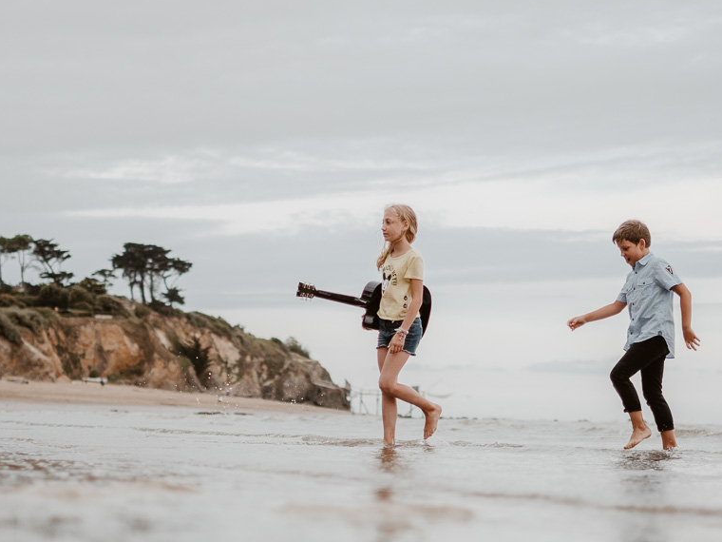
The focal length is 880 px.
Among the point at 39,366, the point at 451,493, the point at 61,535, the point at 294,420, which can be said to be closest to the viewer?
the point at 61,535

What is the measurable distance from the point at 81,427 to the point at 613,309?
4590mm

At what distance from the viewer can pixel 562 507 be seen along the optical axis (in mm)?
2385

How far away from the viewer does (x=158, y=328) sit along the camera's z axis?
40789 millimetres

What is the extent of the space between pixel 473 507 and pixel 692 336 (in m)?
4.88

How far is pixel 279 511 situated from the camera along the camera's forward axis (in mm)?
2086

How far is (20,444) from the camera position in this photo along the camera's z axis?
14.5 ft

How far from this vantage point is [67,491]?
7.57ft

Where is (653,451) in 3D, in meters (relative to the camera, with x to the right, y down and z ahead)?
(1.97, 1.22, 5.91)

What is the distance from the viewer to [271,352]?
1891 inches

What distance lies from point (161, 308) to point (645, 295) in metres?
40.0

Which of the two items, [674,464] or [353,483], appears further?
[674,464]

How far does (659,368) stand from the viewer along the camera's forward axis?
674 centimetres

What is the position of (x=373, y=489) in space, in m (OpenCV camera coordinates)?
(0.04, 0.67, 2.68)

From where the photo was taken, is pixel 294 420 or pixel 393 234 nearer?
pixel 393 234

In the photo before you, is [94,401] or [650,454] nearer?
[650,454]

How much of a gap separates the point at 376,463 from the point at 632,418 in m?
3.71

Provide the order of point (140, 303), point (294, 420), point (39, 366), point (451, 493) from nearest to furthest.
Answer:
point (451, 493)
point (294, 420)
point (39, 366)
point (140, 303)

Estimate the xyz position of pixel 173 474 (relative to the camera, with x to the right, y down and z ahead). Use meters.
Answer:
(-0.63, 0.69, 2.91)

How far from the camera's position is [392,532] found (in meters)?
1.82

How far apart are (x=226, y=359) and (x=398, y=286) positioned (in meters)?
37.6

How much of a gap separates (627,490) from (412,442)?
4.09 metres

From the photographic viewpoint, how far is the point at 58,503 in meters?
2.07
